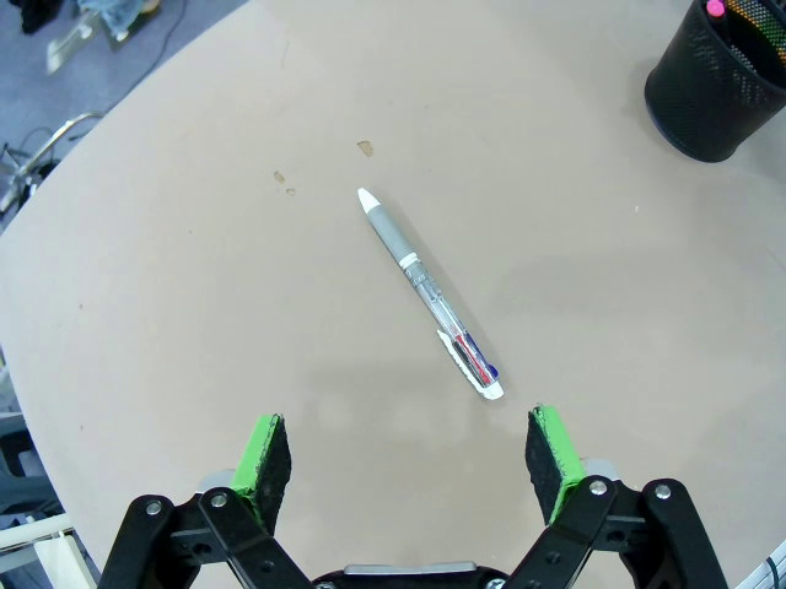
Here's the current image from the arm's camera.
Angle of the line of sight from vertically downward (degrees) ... 11
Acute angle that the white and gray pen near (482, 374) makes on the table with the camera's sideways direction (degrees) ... 57
